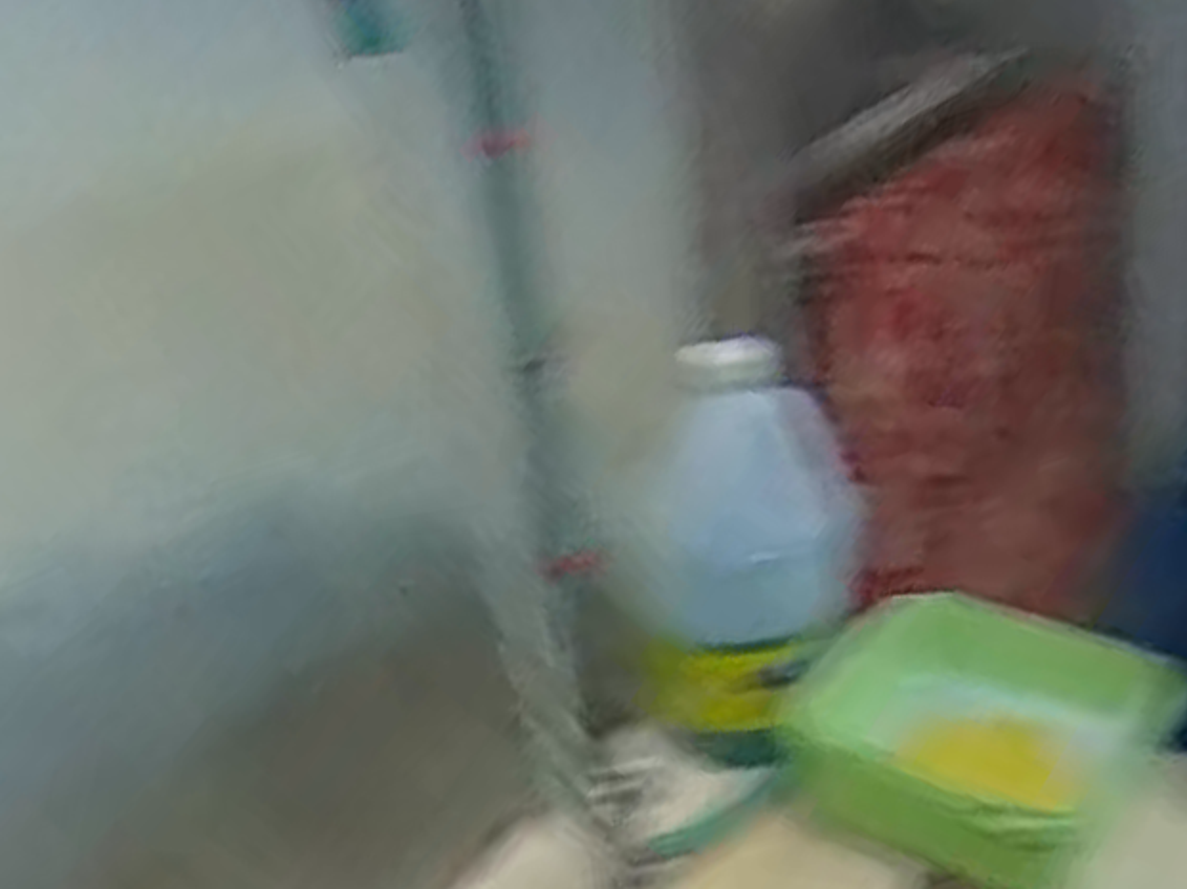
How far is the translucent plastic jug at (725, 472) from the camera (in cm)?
106.5
